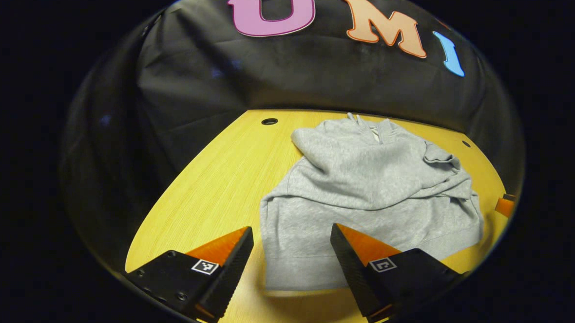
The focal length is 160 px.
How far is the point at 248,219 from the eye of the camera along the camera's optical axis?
0.207 metres

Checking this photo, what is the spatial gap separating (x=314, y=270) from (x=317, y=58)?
1.948 ft

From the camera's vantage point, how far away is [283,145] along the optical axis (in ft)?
1.196

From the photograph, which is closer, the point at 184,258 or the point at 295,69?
the point at 184,258

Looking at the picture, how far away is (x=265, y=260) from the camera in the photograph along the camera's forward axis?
154mm

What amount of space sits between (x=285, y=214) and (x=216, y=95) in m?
0.545

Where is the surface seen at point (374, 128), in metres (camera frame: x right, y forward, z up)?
(0.237, 0.371, 0.103)

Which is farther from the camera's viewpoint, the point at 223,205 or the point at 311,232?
the point at 223,205

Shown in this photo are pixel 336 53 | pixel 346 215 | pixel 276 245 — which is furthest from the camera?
pixel 336 53

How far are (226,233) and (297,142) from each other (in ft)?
0.732

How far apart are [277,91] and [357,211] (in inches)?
20.00

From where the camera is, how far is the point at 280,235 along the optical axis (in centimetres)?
18.3

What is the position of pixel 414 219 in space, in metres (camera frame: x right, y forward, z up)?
(0.199, 0.168, -0.104)

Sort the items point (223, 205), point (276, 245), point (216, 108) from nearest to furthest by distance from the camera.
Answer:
point (276, 245)
point (223, 205)
point (216, 108)

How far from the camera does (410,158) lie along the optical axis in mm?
243

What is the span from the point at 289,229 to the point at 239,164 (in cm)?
19.1

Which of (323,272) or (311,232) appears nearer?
(323,272)

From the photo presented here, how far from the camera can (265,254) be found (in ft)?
0.524

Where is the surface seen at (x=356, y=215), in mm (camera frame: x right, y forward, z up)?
(98, 193, -87)

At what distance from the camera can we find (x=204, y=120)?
548 mm

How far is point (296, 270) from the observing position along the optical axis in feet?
0.454

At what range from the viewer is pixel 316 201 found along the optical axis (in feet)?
0.723

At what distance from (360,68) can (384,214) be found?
1.650ft
